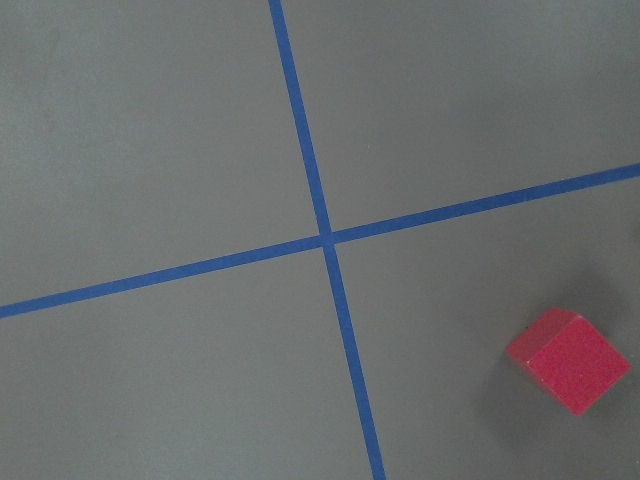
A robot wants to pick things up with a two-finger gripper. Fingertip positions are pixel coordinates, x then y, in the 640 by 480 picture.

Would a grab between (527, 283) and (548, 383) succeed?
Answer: No

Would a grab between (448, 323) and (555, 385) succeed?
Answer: No

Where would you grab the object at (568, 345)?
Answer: [[522, 389], [597, 321]]

